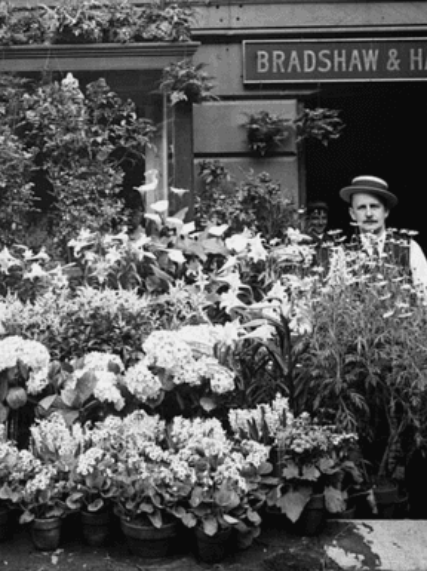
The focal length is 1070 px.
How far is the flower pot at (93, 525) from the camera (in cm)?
485.5
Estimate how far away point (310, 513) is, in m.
4.906
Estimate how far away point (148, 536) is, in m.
4.730
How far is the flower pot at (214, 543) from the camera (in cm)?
467.6
